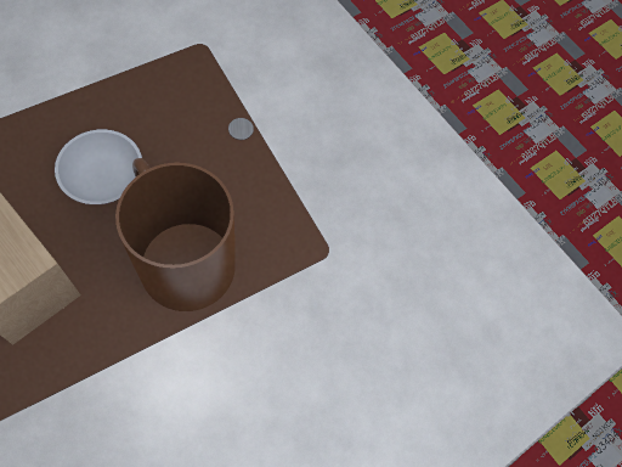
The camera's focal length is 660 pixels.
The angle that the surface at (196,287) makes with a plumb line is 0 degrees.
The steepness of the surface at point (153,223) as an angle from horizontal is 89 degrees.
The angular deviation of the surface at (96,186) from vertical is 89 degrees.
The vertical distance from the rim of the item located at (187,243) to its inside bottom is 4.3 in.
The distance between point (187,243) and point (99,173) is 4.4 in.
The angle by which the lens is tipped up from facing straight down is 24 degrees.
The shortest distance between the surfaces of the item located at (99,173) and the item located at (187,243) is 0.7 in.
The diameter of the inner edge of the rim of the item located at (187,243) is 3.2 in.
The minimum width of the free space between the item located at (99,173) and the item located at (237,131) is 3.6 in.
